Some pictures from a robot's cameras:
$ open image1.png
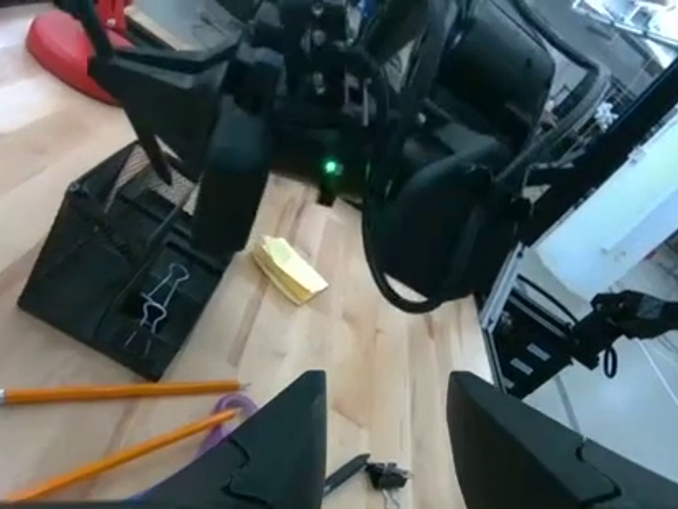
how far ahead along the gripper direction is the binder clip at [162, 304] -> 25.2 cm.
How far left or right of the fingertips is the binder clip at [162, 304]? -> Left 13.7 cm.
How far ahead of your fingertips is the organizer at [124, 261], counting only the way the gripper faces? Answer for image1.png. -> 25.2 cm.
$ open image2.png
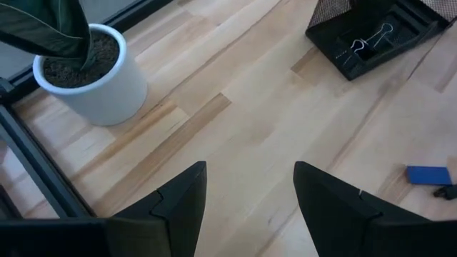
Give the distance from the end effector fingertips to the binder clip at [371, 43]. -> 29.3 cm.
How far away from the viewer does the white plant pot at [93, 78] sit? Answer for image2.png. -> 23.0 cm.
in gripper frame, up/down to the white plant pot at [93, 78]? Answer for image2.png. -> Up 2.6 cm.
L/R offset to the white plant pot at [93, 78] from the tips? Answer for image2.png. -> Left 14.8 cm.
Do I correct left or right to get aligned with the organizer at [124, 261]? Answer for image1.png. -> Left.
